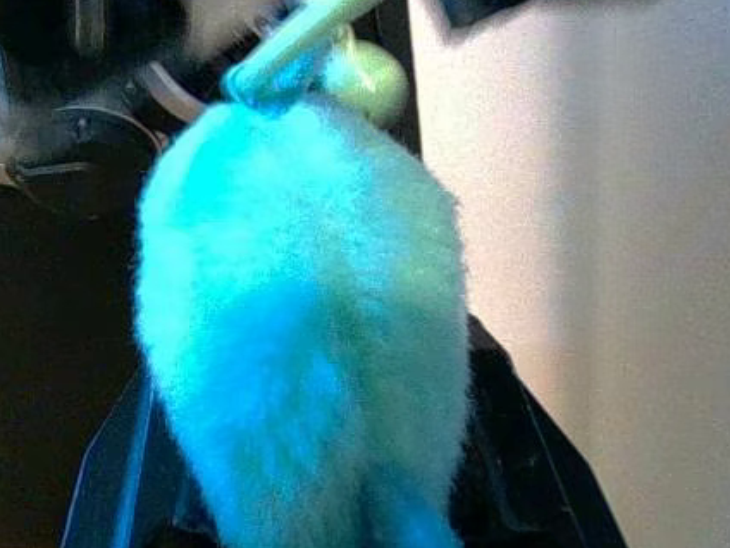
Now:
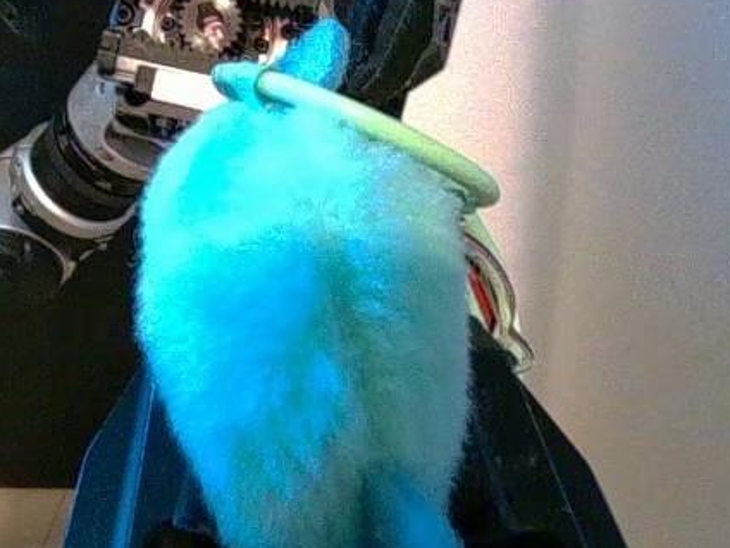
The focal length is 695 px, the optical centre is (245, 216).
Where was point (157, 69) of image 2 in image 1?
moved
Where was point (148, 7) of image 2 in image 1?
moved
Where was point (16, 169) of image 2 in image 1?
moved
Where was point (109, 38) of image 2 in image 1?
moved
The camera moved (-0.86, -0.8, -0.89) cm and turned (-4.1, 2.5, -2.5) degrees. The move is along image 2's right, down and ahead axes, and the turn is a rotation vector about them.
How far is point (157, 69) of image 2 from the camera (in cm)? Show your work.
In image 1: it moved, so can't triangulate
Estimated depth ≈ 15.0 cm
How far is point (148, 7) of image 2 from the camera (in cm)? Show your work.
In image 1: it moved, so can't triangulate
Estimated depth ≈ 15.2 cm
